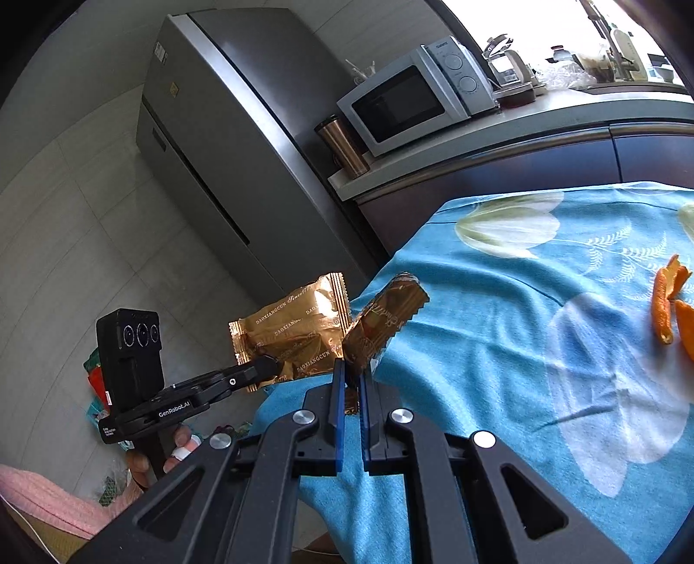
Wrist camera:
[request] The spot at pixel (202,256) is further than the spot at pixel (315,157) by how much? Roughly is fine. Reply in plain English.
[reply] Around 0.62 m deeper.
[request] The spot at pixel (175,111) is further than the spot at pixel (132,406) by how much? Roughly is fine. Reply in plain English.
[reply] Around 0.51 m deeper.
[request] The spot at pixel (198,224) is further than the spot at pixel (342,237) by how much? Roughly is fine. Reply in plain English.
[reply] Around 0.45 m deeper.
[request] What is the distance between the camera and the spot at pixel (403,358)? Roughly is fine. Reply in plain English.
[reply] Estimated at 0.22 m.
